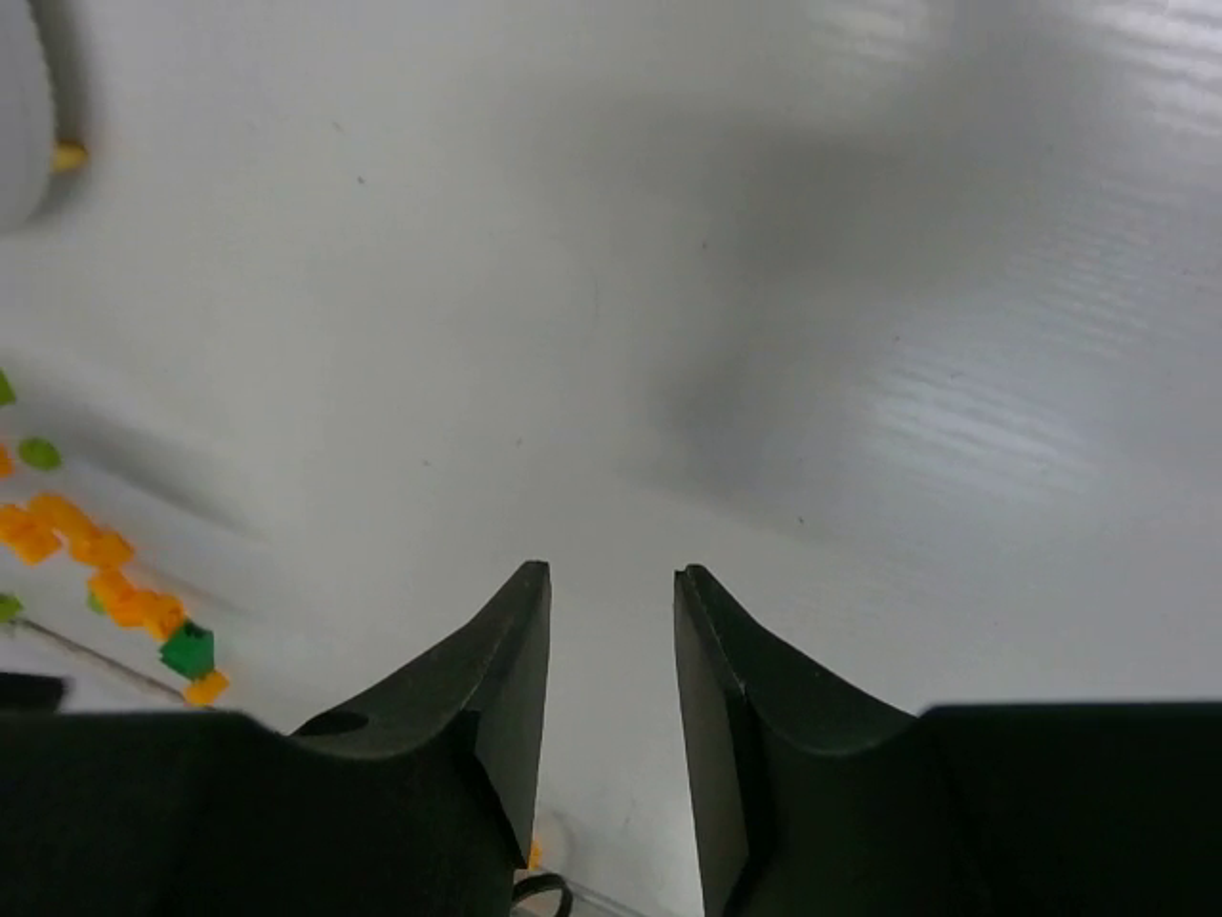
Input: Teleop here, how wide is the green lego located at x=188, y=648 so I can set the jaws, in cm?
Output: 2.4 cm
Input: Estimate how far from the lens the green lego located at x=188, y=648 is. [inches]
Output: 14.9 in
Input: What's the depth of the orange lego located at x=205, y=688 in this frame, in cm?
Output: 40.0 cm
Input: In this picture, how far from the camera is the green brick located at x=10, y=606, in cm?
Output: 45.1 cm
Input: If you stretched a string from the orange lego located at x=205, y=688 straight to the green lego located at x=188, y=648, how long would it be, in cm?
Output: 3.5 cm
